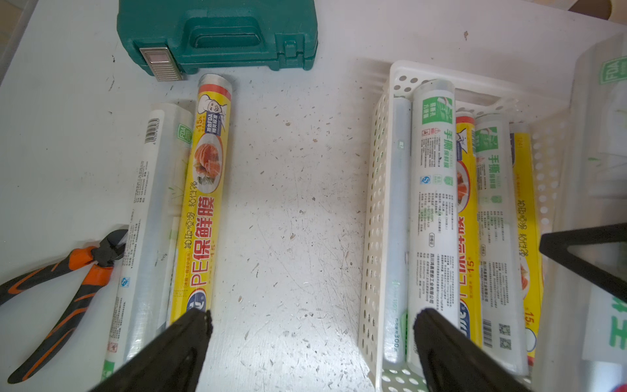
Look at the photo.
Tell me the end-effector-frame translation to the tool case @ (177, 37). To get to the tool case @ (177, 37): 16.3 cm to the left, 12.8 cm up and 25.4 cm forward.
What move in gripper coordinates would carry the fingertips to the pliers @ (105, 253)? Using the gripper's own axes, the move from the fingertips to the pliers @ (105, 253) is 23.4 cm to the left, 7.8 cm down and 13.0 cm forward.
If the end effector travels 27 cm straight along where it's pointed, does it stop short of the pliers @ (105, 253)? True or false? false
